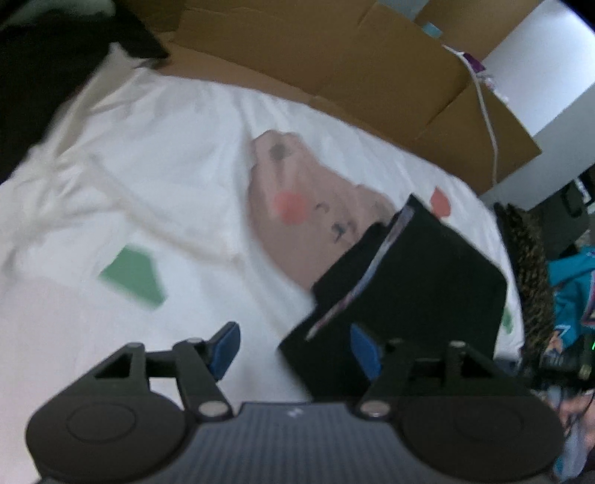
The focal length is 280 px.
The distance from the spot at (x=125, y=183) to the white printed bedsheet at (x=156, y=178) is 28 mm.
In this photo, of the spot at (x=64, y=280) and the spot at (x=469, y=146), the one closer to the camera is the spot at (x=64, y=280).
The distance between the lens and the white printed bedsheet at (x=156, y=178) is 210 mm.
The z-distance from the camera to the spot at (x=219, y=248) is 211 mm.
From the camera, the spot at (x=407, y=133) is more distant than the spot at (x=125, y=183) by 257 mm.
Looking through the camera, the spot at (x=241, y=135) is about 272 mm away.
